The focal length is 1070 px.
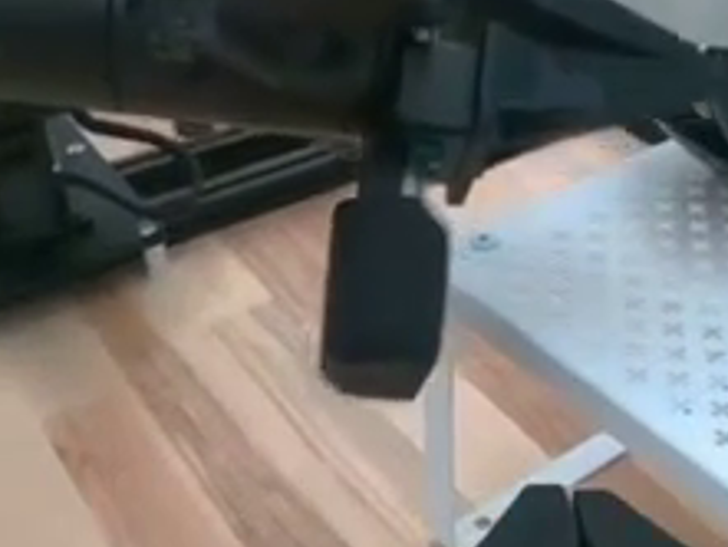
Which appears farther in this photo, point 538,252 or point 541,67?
point 538,252

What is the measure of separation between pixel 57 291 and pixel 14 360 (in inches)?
2.15

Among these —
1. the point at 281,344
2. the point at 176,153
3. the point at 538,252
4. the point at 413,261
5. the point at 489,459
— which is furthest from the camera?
the point at 176,153

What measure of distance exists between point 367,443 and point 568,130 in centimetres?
21.5

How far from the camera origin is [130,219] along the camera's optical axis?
58.7 cm

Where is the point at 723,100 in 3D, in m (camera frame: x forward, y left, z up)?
(0.346, -0.118, 0.057)

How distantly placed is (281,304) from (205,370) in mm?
61

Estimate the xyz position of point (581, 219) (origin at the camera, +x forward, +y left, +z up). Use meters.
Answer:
(0.356, -0.073, 0.018)

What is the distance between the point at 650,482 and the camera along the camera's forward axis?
438 mm

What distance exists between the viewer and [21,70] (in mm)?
275

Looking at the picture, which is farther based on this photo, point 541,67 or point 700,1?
point 700,1

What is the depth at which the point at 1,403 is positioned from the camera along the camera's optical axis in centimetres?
51.1

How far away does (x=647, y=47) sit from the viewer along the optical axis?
0.289 metres

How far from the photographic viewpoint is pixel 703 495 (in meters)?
0.263

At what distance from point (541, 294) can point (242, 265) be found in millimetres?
295

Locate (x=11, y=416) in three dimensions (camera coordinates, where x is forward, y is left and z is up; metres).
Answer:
(0.502, 0.159, -0.066)

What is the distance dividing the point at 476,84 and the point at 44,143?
0.345 m

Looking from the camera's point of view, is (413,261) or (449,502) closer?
(413,261)

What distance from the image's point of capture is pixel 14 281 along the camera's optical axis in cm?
55.3

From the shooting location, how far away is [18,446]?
0.485 m

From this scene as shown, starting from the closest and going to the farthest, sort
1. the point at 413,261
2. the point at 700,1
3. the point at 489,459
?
1. the point at 413,261
2. the point at 489,459
3. the point at 700,1

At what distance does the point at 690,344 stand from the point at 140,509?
0.250 meters

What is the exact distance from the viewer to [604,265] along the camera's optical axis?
334 millimetres
